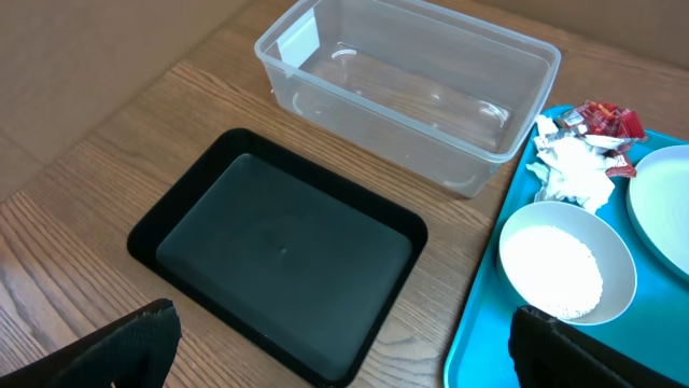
**The spot at <129, 292> is how far from the camera?**
0.374 metres

**Camera-wise, the spot at <474, 93> or the spot at <651, 245>, which is closer?**
the spot at <651, 245>

**What distance separates the spot at <651, 245> from the spot at <482, 137>?**
0.213 metres

**For the spot at <482, 137> and the spot at <671, 343>, which is farther from the camera?**
the spot at <482, 137>

